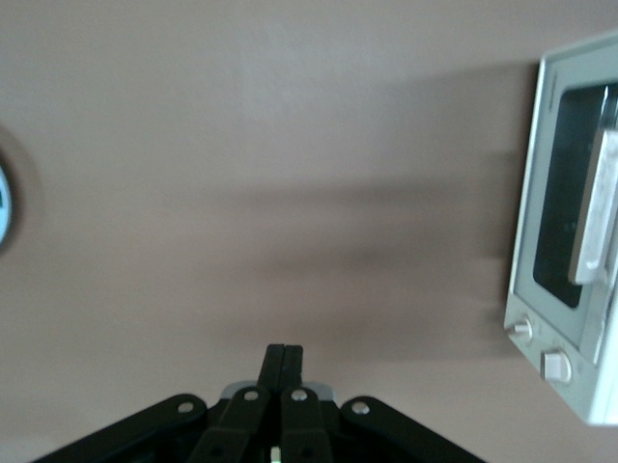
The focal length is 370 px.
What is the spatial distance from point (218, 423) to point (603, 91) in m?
0.422

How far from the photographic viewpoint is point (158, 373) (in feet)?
1.935

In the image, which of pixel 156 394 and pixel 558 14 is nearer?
pixel 558 14

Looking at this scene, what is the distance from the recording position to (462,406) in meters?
0.599

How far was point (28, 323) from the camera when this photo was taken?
22.43 inches

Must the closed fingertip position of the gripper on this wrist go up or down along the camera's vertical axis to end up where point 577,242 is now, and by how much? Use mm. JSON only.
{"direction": "up", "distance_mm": 44}

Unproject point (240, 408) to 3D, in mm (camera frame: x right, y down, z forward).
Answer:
(-21, 50, 105)

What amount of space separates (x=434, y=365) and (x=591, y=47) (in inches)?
17.81

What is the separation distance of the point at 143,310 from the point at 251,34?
41.8cm

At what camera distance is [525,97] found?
469 mm

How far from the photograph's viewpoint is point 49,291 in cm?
55.4

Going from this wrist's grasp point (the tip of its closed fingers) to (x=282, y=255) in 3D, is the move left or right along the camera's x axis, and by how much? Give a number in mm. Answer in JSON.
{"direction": "left", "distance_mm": 34}

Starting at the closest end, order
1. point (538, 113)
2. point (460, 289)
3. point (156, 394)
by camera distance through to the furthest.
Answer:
point (538, 113), point (460, 289), point (156, 394)

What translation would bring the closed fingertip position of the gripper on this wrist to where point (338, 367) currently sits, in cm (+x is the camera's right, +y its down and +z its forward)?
(4.9, 16.0, 42.7)

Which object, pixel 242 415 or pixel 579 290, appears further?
pixel 579 290

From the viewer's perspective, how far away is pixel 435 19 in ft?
1.469

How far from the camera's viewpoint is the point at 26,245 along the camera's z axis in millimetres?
535

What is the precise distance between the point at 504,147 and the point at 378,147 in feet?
0.546

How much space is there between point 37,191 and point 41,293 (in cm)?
15.8

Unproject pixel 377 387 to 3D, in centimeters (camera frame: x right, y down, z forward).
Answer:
(10.1, 24.8, 59.1)

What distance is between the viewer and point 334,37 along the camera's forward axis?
0.455 metres

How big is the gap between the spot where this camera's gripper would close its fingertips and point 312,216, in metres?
0.369

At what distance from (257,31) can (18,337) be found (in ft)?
1.907

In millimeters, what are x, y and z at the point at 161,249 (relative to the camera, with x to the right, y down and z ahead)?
(-218, 25, 533)

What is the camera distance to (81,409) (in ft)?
2.006

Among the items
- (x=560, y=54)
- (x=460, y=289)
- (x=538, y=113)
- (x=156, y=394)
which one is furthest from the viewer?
(x=156, y=394)

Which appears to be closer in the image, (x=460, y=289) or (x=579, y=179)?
(x=579, y=179)
